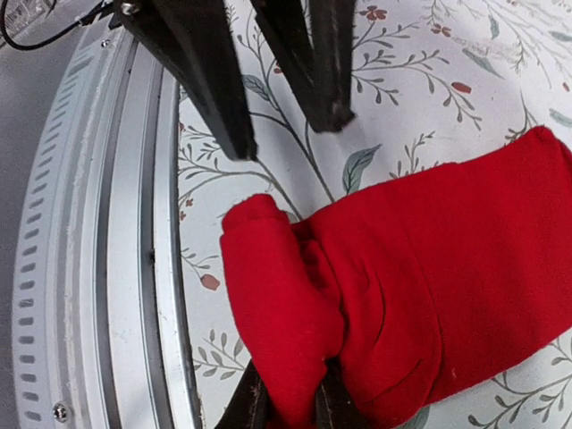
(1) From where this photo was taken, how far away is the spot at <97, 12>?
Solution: 0.262 m
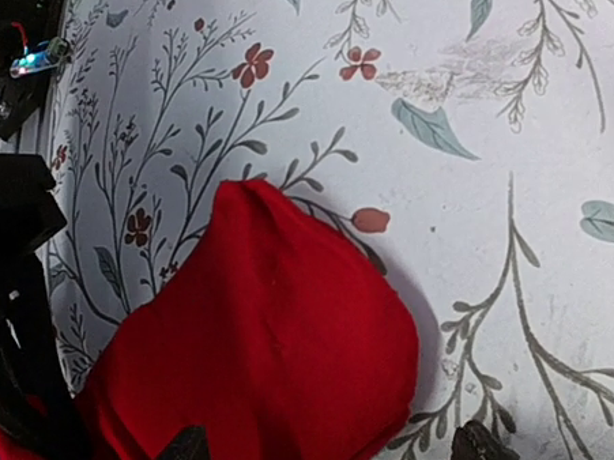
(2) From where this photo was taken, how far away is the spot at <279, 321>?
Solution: 0.121 m
